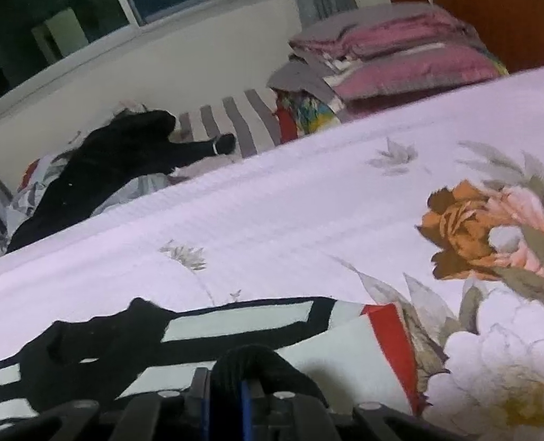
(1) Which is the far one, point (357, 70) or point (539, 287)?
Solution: point (357, 70)
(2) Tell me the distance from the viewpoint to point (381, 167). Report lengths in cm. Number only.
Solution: 37.9
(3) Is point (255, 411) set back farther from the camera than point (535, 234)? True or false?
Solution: False
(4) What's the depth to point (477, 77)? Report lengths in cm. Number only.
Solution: 80.4
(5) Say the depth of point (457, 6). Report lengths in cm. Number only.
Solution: 111.6
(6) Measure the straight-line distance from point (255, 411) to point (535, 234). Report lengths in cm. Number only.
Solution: 26.7
